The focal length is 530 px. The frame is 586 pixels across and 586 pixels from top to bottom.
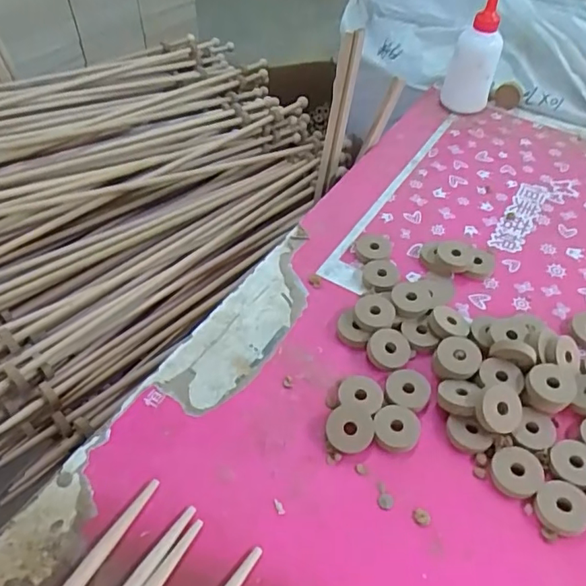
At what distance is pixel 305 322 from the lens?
473 mm

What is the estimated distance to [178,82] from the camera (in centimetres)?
96.4

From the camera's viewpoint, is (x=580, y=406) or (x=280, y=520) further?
(x=580, y=406)

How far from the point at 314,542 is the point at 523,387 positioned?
0.648ft

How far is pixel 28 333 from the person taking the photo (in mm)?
652

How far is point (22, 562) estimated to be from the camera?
342 millimetres

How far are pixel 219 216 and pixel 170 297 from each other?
0.509 ft

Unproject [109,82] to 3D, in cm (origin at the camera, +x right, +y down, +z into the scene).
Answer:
(-31.6, -36.3, 91.7)

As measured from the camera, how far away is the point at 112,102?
2.872 feet

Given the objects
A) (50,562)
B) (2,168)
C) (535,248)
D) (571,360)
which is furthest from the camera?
(2,168)

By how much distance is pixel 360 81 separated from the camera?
2.813 feet

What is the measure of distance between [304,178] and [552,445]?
23.19 inches

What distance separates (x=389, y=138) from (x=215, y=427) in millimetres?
427

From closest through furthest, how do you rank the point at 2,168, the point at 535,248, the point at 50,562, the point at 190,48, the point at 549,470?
the point at 50,562
the point at 549,470
the point at 535,248
the point at 2,168
the point at 190,48

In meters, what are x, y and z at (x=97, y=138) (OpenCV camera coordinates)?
(-0.294, -0.232, 0.800)

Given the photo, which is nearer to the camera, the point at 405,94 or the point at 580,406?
the point at 580,406

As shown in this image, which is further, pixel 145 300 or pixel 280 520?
pixel 145 300

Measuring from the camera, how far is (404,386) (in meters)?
0.422

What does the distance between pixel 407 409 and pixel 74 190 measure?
54.4 cm

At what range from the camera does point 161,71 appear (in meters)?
0.992

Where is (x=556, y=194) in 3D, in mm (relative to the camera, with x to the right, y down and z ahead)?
(291, -109, 587)

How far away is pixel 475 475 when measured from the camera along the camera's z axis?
386 mm

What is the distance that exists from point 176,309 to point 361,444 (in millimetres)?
406
